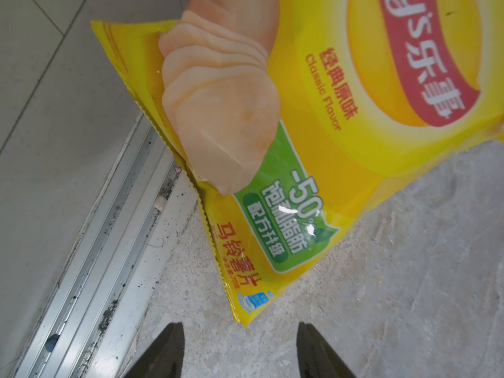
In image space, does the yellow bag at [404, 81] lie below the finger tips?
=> No
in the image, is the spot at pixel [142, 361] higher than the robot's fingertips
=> No
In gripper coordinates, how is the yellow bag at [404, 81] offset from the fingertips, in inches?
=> Right: 2.6 in, up: 3.5 in, forward: 1.5 in
